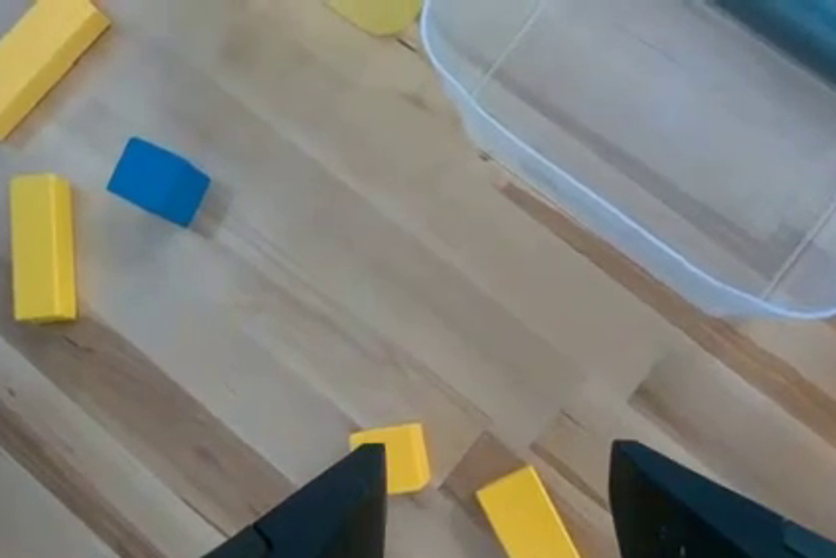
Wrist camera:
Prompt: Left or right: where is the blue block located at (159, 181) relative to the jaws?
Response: left

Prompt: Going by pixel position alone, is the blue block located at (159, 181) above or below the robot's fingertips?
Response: above

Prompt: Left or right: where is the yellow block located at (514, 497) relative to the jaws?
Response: right

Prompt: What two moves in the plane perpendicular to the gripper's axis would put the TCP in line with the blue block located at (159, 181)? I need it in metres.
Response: 0.151 metres to the left / 0.027 metres up

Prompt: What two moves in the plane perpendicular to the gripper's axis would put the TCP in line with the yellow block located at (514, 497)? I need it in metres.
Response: 0.021 metres to the right / 0.109 metres down

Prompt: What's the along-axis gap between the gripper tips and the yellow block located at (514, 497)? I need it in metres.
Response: approximately 0.159 metres

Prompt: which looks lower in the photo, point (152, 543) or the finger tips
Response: point (152, 543)

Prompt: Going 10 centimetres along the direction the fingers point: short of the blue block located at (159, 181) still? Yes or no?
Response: yes

